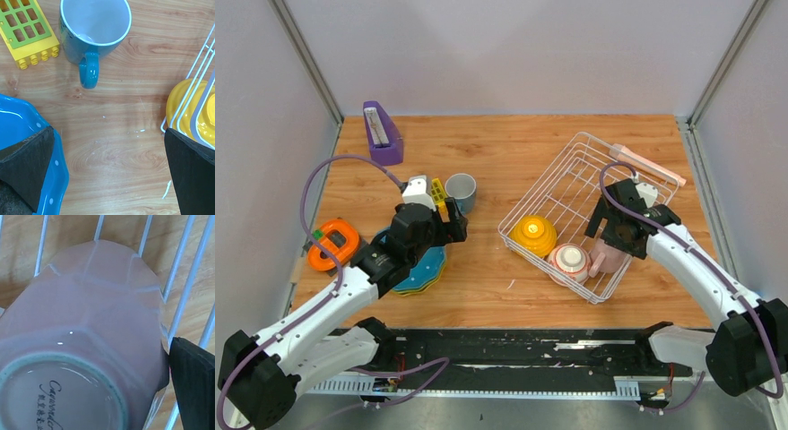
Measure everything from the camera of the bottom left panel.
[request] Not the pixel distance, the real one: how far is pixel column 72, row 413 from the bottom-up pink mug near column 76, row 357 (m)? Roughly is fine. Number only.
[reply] 0.02
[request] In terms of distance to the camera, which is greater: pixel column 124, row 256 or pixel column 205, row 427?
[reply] pixel column 124, row 256
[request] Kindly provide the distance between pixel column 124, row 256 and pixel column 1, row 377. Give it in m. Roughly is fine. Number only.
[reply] 0.10
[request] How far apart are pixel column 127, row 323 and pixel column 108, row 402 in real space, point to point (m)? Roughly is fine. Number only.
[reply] 0.03
